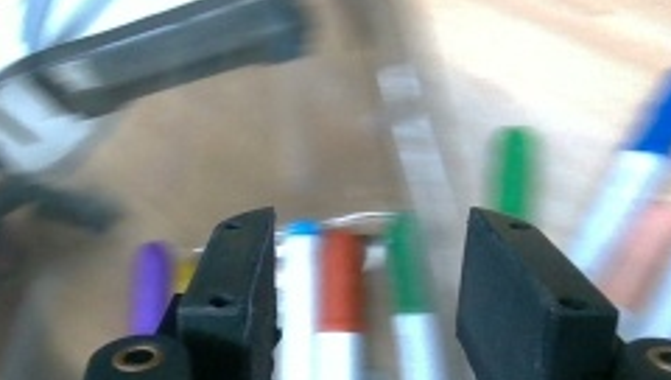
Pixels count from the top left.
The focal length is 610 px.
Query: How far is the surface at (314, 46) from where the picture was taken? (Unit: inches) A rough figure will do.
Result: The surface at (314, 46) sits about 8 in away.
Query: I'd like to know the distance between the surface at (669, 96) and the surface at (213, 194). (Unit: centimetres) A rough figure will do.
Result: It comes to 21 cm.
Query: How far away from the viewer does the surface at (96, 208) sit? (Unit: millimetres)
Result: Looks like 340 mm.
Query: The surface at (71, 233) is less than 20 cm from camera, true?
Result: no
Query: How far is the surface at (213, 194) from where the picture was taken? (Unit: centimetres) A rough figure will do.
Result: 32 cm from the camera.
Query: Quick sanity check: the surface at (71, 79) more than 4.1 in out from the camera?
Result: yes
